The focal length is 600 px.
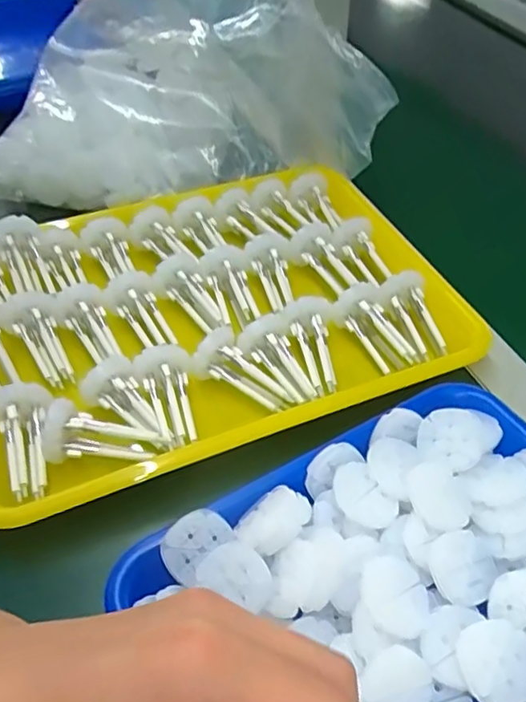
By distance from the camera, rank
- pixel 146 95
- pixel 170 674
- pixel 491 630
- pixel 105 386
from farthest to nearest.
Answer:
1. pixel 146 95
2. pixel 105 386
3. pixel 491 630
4. pixel 170 674

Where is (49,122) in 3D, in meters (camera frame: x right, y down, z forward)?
(-0.183, -0.193, 0.548)

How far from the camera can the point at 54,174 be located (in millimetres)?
539

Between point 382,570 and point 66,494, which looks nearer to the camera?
point 382,570

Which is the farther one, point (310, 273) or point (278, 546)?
point (310, 273)

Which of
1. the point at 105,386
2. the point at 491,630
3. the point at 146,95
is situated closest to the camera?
the point at 491,630

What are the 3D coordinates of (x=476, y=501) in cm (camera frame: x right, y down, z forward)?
(11.1, 7.8, 29.8)

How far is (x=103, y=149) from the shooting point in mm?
527

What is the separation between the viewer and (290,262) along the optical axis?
18.26 inches

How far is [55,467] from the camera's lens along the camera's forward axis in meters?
0.345

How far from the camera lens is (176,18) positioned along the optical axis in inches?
23.41

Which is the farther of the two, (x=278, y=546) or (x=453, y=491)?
(x=453, y=491)

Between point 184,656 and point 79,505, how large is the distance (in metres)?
0.171

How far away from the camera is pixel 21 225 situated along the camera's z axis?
1.490 feet

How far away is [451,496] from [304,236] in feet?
0.766

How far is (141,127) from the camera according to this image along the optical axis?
1.699ft

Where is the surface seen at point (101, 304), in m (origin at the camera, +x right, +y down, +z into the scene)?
(-0.110, -0.029, 0.420)

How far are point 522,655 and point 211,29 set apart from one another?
0.454 meters

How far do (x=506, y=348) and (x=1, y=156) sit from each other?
17.71 inches

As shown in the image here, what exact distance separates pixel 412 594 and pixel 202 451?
13.7 centimetres

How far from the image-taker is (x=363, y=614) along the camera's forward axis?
0.825 feet

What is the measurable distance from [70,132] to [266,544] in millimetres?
411

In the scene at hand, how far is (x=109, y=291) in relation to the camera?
420mm
